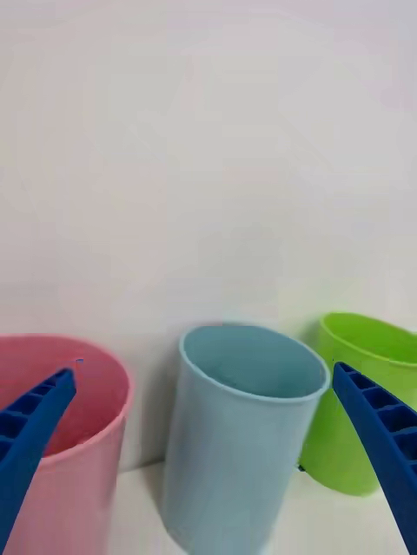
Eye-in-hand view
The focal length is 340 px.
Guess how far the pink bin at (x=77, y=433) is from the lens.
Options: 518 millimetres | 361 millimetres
361 millimetres
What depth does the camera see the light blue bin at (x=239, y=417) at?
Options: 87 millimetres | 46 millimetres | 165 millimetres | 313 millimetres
313 millimetres
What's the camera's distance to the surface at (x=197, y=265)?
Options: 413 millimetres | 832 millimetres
413 millimetres
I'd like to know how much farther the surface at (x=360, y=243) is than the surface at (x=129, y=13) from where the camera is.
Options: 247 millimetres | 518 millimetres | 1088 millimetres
247 millimetres
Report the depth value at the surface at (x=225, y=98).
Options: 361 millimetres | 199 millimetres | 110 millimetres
361 millimetres
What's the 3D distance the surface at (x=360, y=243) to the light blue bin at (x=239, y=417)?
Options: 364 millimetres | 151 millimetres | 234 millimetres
364 millimetres
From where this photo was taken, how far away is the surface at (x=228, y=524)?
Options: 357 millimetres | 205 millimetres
357 millimetres
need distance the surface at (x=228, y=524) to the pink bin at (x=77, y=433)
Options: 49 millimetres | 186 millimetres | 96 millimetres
186 millimetres
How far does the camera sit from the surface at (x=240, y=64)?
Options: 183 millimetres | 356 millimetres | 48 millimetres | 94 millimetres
356 millimetres
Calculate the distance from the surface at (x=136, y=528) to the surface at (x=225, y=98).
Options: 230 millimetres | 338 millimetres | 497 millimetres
497 millimetres
